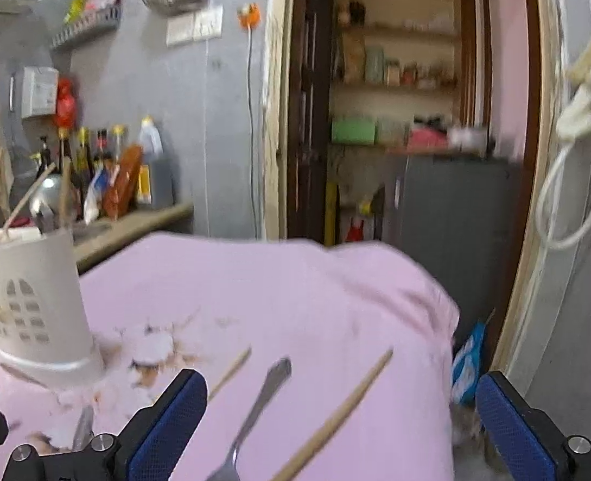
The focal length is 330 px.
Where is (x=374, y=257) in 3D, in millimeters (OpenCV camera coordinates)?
(103, 21, 427)

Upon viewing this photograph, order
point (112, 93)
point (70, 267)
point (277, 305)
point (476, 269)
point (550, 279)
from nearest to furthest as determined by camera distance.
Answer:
1. point (70, 267)
2. point (277, 305)
3. point (550, 279)
4. point (112, 93)
5. point (476, 269)

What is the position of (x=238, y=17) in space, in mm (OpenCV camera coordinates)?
(-166, -582, 721)

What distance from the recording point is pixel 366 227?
1834mm

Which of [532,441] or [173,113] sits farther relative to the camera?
[173,113]

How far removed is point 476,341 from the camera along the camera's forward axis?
1.047 m

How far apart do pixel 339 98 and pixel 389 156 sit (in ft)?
2.673

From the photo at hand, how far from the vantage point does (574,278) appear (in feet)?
2.131

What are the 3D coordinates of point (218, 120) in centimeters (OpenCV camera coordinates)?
(-20.4, -31.2, 81.8)

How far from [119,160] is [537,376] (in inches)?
54.28

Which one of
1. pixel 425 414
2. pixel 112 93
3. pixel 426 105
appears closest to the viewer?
pixel 425 414

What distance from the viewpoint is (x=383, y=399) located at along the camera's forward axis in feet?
0.692

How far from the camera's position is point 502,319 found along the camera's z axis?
87.6 cm

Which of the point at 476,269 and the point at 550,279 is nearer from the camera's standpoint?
the point at 550,279

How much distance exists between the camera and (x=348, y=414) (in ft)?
0.663

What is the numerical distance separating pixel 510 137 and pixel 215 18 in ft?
4.240

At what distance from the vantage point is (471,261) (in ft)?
3.694

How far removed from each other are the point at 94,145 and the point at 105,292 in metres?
0.724

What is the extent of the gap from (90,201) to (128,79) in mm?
384

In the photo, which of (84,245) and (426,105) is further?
(426,105)

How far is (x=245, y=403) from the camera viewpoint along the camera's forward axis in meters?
0.220

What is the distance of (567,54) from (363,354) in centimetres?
89.1

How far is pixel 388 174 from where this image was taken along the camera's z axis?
1.399 meters
